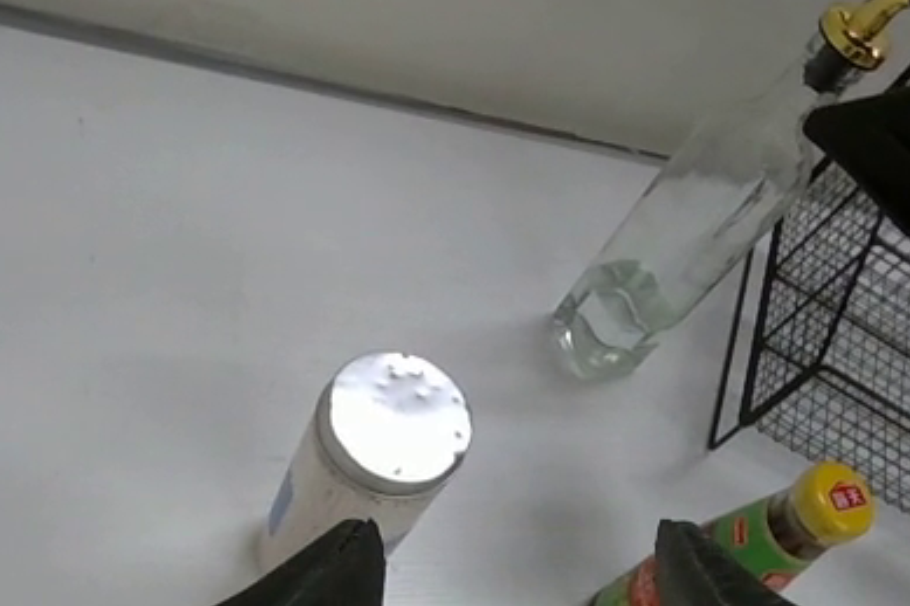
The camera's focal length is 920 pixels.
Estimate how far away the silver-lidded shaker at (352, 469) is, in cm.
34.1
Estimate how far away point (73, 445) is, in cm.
42.1
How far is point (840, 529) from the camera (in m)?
0.36
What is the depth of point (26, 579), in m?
0.39
